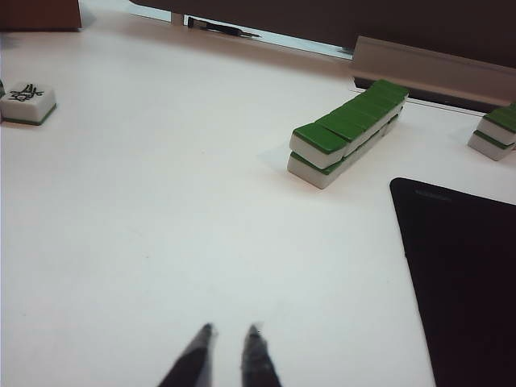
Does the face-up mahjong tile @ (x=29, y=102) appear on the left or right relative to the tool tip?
Left, judging by the image.
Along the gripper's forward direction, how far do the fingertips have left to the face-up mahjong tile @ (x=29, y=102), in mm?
272 millimetres or so.
